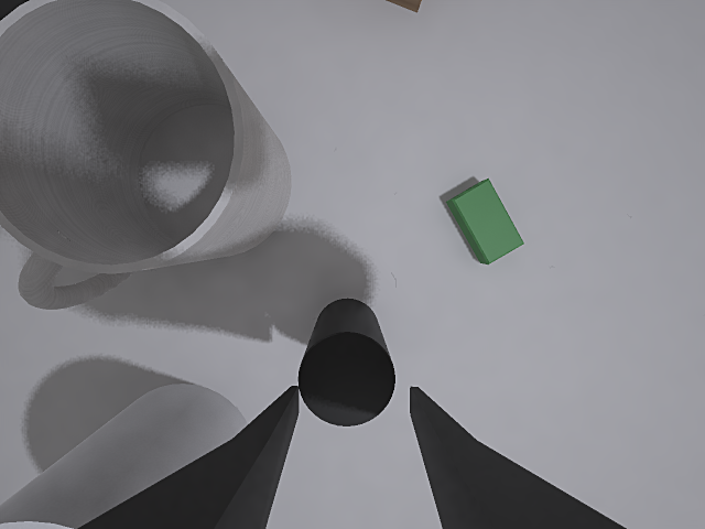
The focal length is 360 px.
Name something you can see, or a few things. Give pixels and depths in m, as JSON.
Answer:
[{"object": "cylinder", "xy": [346, 366], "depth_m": 0.140}, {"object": "mug", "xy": [127, 147], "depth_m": 0.189}, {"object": "block", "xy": [485, 222], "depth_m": 0.198}]

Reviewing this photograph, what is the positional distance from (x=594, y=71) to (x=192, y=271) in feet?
0.865

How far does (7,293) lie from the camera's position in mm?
212

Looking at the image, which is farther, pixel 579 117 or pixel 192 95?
pixel 579 117

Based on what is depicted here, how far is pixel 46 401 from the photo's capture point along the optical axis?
218 mm

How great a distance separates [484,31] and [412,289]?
15.4cm

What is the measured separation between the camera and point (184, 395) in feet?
0.669

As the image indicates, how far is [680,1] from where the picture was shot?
0.669 ft

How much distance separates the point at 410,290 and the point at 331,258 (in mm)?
52

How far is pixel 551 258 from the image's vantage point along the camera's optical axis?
21.5 centimetres

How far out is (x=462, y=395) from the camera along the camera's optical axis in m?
0.221

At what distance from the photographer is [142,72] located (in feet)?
0.515

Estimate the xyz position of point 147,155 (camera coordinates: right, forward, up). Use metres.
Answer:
(-0.117, 0.203, 0.062)

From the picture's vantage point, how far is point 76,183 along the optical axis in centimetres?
15.5

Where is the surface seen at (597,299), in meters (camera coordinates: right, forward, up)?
(0.150, 0.217, -0.021)

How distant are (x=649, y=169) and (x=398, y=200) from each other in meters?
0.150

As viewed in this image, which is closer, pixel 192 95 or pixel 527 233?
pixel 192 95
